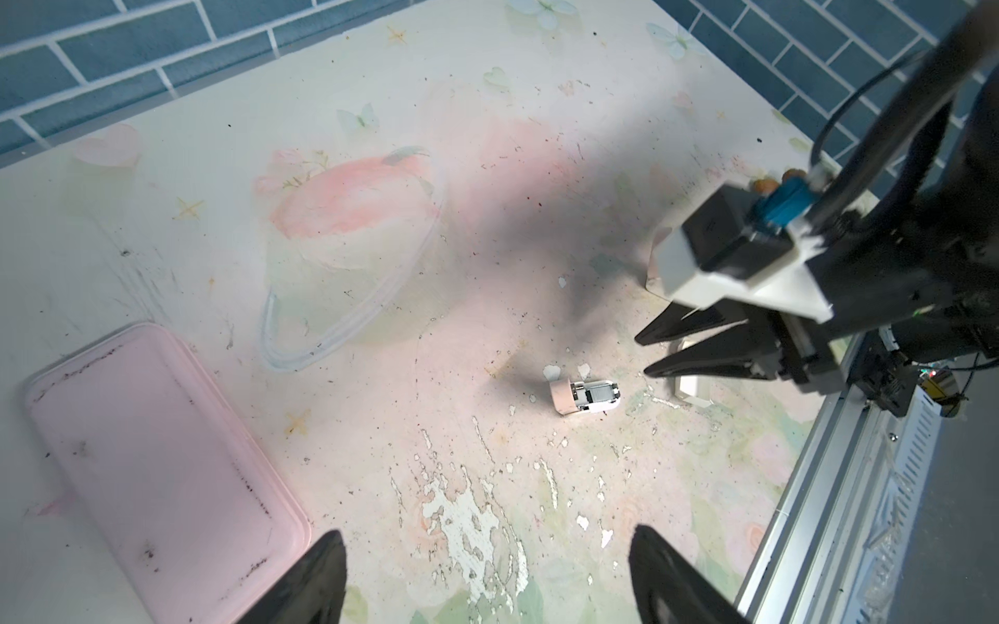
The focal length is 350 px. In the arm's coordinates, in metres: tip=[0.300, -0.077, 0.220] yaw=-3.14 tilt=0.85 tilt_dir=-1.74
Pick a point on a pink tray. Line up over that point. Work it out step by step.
Pink tray: at (195, 512)
Spot straight below the gripper: (433, 506)
Error right in the picture ≈ -0.160 m
Error up in the picture ≈ 0.000 m
Picture right, in the arm's axes = (cos(yaw), sin(yaw)) = (cos(-3.14), sin(-3.14)) = (-1.000, -0.002)
Picture up, in the arm's axes = (-sin(yaw), cos(yaw)) = (0.002, -1.000)
Move = error right · picture right + error up · picture up = -0.160 · (-1.000, -0.002) + 0.000 · (0.002, -1.000) = (0.160, 0.000) m
Goal = tip + move = (0.300, -0.077) + (0.160, 0.000) = (0.460, -0.077) m
Distance to move = √(0.160² + 0.000²) = 0.160 m
Lined up to begin with (within 0.02 m)? 0.160 ≥ 0.02, so no
